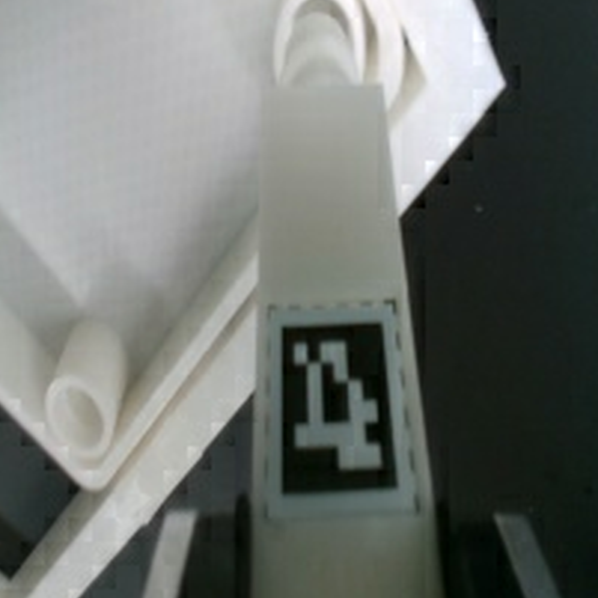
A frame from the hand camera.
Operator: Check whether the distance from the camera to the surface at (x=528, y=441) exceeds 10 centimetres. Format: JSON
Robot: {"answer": true}
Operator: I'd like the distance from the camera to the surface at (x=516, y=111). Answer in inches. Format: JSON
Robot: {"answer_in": 8.0}
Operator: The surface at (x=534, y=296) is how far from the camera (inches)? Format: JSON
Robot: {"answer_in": 9.3}
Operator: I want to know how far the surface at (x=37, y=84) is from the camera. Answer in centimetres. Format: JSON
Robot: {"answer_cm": 20.9}
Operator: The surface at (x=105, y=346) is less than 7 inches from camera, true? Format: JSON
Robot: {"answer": false}
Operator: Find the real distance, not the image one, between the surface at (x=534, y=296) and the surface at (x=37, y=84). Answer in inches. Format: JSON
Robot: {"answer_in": 9.5}
